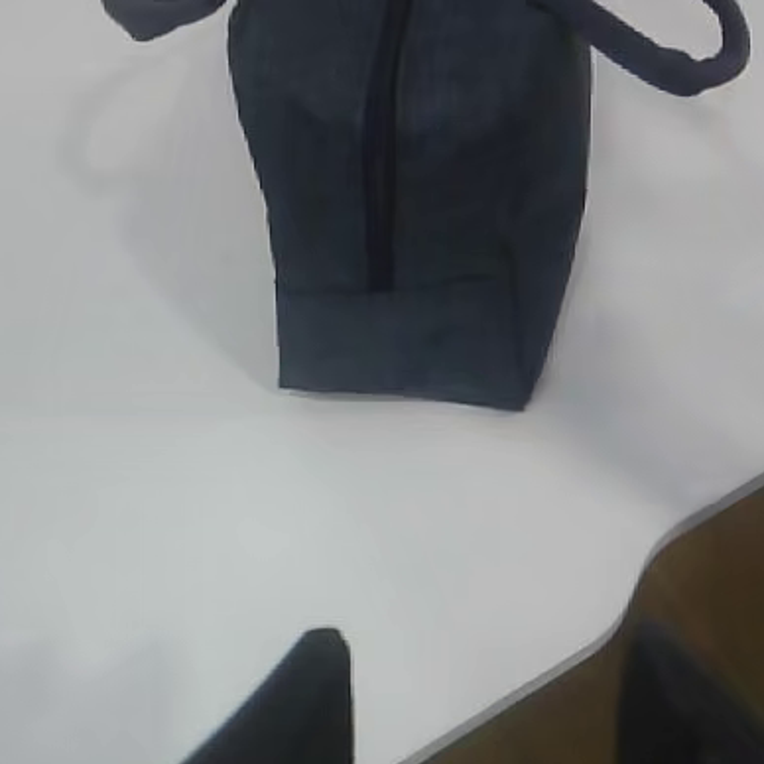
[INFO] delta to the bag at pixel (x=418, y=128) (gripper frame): Left by 23mm; up by 51mm; forward by 276mm.
